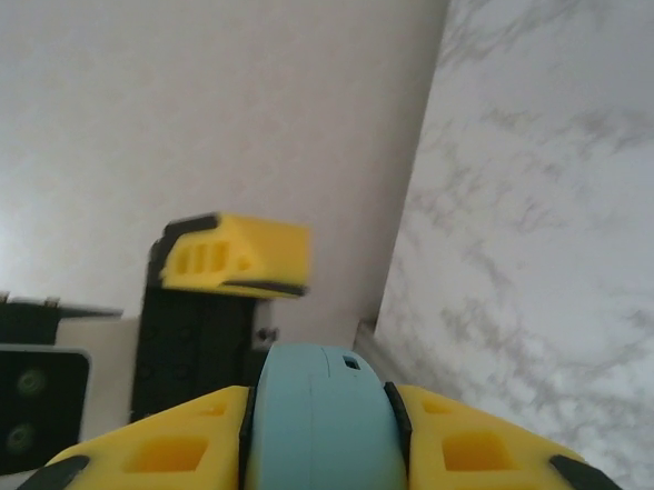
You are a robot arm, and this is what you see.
Which is nearer in depth, point column 644, row 283 or point column 582, row 203?
=> That would be point column 644, row 283.
Camera-to-point column 388, row 290 range?
=> Looks like 73.0 centimeters.
Depth to point column 155, row 35, please.
=> Approximately 58.1 centimeters.
Camera distance of point column 390, row 281?
=> That's 72.9 centimeters.
